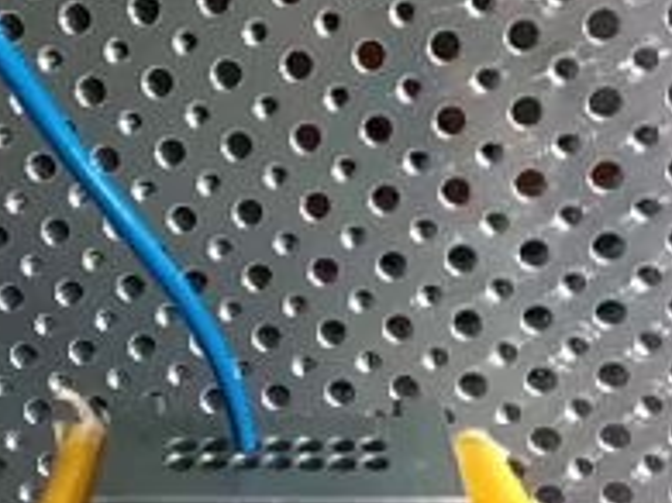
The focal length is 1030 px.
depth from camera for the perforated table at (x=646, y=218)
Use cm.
29.6 cm
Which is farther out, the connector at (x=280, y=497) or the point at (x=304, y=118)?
the point at (x=304, y=118)
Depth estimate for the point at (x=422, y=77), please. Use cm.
28.8 cm
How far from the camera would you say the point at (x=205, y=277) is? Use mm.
318 mm
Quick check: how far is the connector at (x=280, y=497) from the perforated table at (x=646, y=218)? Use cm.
20.7 cm
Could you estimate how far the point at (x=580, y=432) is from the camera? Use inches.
12.5 in
